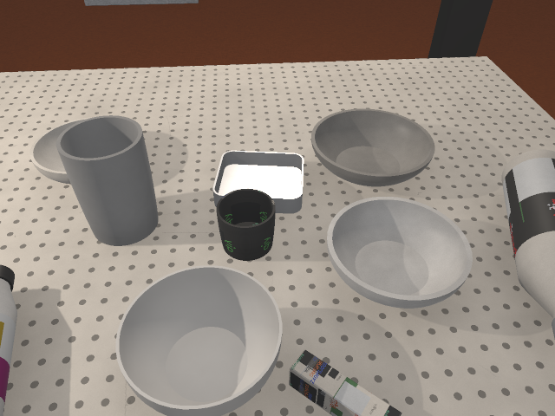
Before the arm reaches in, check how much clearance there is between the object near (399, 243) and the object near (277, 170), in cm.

5.6

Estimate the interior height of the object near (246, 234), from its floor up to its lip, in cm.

4.1

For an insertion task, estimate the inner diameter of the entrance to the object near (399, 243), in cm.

11.5

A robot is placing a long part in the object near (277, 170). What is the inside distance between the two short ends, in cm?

9.2

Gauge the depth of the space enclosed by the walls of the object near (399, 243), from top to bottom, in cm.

3.2

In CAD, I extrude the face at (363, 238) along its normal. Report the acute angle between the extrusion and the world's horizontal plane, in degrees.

58

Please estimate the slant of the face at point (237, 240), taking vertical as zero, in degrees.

2

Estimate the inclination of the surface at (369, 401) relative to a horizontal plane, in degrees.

0

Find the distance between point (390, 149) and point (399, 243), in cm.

16.0

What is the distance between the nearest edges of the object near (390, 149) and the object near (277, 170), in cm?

1.5

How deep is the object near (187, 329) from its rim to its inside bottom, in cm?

4.6

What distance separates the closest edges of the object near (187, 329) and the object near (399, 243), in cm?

6.7

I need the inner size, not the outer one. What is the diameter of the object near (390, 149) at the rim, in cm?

13.1

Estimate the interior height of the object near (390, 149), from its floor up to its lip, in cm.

3.5

